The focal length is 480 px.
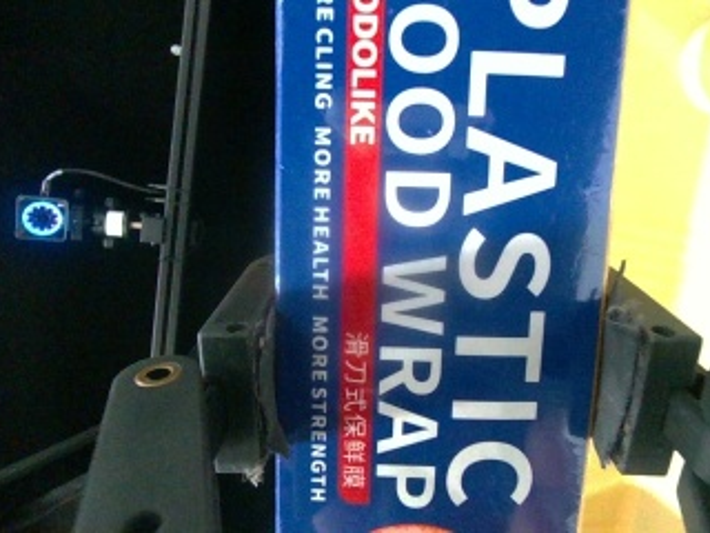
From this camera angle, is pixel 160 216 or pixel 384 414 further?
pixel 160 216

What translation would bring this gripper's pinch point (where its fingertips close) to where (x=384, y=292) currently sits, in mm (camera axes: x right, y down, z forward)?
(-9, -2, -34)

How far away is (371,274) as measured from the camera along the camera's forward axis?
0.077 m

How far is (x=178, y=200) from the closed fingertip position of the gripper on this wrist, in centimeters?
82.8

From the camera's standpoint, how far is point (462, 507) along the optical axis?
0.275 ft

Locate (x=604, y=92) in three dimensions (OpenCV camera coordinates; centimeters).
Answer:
(3.8, -2.6, 7.1)

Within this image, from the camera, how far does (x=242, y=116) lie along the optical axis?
0.901 meters

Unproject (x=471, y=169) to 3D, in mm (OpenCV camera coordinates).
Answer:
(18, -15, 74)

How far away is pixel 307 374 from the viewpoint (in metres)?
0.081

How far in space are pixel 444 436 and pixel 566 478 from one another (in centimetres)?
2.3

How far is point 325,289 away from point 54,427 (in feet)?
3.225

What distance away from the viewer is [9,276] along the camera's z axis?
32.42 inches

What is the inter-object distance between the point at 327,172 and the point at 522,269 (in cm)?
3.5

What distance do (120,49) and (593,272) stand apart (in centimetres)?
95.1

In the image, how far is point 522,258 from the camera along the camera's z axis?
0.076 meters

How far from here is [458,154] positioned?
74 mm

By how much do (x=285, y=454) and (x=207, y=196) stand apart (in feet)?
2.840

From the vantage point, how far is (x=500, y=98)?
0.236 feet

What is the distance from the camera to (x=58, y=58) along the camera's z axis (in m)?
0.812

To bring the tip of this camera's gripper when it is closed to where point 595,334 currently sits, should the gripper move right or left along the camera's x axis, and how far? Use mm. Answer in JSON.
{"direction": "right", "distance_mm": 26}

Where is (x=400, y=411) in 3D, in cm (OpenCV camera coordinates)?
(0.8, 2.5, 8.1)

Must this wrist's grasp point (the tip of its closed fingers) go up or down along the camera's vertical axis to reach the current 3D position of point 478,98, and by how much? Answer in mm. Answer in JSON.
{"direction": "up", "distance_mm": 32}

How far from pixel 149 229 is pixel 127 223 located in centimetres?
4.8

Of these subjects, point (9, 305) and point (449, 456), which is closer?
point (449, 456)

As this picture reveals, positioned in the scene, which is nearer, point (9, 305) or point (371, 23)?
point (371, 23)
